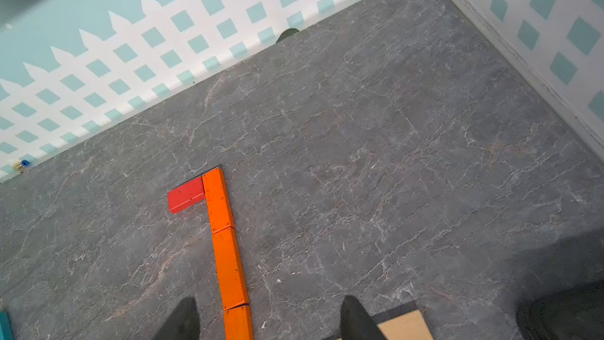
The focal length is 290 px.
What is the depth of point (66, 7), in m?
0.457
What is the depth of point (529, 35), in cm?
37.9
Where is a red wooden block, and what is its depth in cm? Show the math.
Position in the image: (185, 195)
Edges: (168, 204), (203, 186)
Size in pixels = √((203 − 168)² + (204 − 186)²) = 39 px
Physical size ≈ 6.1 cm
Depth = focal length × physical size ÷ size in pixels = 290 × 6.1 ÷ 39 = 45.4 cm
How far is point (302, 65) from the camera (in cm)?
49.6
